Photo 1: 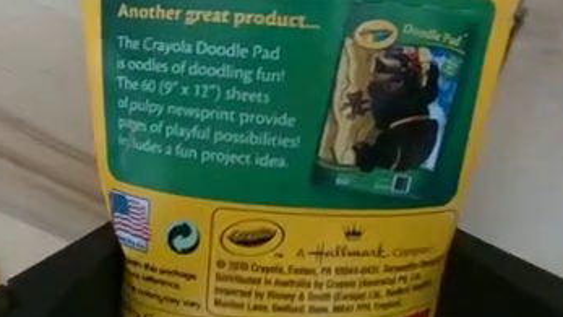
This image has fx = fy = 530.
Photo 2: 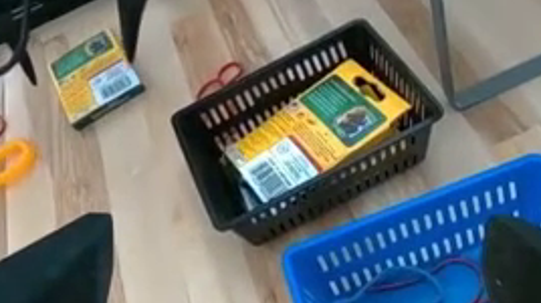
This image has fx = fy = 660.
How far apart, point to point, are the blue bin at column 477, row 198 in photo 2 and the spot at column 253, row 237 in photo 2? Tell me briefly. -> Roughly 13.9 centimetres in a straight line.
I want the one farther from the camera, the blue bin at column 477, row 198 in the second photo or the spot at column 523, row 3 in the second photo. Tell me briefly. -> I'd go with the spot at column 523, row 3 in the second photo.
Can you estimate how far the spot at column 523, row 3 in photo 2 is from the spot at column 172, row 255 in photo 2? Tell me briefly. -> About 32.5 centimetres.
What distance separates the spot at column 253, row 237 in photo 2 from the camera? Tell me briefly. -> About 42.2 centimetres.
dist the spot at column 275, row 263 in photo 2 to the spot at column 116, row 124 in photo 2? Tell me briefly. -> Close to 20.9 centimetres.
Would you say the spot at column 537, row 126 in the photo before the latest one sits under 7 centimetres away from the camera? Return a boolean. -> False
